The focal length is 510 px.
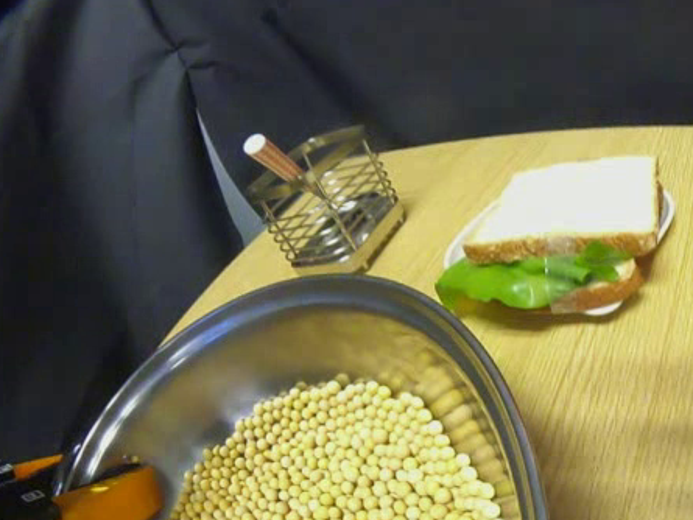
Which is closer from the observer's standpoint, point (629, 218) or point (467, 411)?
point (467, 411)

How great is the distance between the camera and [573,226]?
0.267 m

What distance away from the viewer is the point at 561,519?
17.5cm

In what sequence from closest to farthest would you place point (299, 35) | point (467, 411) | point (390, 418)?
point (467, 411) < point (390, 418) < point (299, 35)

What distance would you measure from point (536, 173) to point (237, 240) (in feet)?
2.030

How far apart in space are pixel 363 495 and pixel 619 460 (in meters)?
0.121

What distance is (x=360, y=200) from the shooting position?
464mm

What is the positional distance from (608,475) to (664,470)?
0.087 ft

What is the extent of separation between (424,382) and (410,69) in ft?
1.716

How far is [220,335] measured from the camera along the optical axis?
0.261 metres

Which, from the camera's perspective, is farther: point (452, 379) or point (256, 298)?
point (256, 298)

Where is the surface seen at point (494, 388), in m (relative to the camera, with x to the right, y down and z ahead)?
(0.041, 0.041, 0.131)

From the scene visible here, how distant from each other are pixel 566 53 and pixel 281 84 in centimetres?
42.7

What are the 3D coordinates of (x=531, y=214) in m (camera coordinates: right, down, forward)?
(0.115, -0.035, 0.302)

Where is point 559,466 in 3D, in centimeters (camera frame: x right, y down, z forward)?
(9.4, 10.9, 19.7)

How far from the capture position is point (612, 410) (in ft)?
0.671

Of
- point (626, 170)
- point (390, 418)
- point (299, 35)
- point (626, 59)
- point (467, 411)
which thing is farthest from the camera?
point (299, 35)

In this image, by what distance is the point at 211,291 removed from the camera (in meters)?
0.553

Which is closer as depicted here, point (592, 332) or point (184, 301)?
point (592, 332)

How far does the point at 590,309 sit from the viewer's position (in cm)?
25.6

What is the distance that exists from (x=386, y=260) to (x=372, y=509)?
25.8 centimetres

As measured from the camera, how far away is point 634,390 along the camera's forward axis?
0.678ft

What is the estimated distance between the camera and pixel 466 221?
415 mm
